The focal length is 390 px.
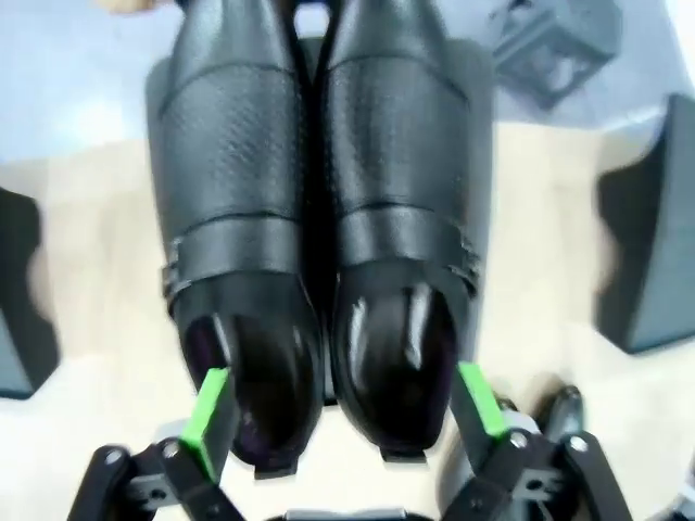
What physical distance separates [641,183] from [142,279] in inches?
17.80

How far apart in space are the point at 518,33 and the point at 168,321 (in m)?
1.153

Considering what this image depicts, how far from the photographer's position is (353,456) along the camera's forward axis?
0.349 m

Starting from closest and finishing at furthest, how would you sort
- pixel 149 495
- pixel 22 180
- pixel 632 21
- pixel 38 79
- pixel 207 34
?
pixel 149 495 < pixel 207 34 < pixel 22 180 < pixel 38 79 < pixel 632 21

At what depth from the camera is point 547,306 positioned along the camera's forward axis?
0.355 meters

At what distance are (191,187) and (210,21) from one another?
8.2 centimetres

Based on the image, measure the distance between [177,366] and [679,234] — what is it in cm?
47.2

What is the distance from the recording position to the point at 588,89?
3.700 ft

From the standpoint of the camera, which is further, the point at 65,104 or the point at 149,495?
the point at 65,104

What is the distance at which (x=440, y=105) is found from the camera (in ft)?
0.541

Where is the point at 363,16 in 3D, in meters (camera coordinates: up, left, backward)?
(0.118, -0.008, -0.160)

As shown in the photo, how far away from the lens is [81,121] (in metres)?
1.008

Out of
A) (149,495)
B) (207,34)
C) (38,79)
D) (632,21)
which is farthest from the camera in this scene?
(632,21)

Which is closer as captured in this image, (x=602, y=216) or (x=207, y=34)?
(x=207, y=34)

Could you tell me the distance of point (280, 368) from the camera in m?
0.153

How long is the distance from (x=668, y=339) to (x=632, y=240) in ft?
0.407

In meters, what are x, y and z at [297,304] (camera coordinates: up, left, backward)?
(-0.015, 0.020, -0.155)

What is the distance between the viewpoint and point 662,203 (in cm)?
25.3

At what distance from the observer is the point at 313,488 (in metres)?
0.348

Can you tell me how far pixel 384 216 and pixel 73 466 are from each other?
1.406 ft

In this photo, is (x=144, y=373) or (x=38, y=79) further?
(x=38, y=79)

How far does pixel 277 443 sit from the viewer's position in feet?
0.544

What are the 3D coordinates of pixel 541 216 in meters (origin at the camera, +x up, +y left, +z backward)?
(0.048, -0.187, -0.345)
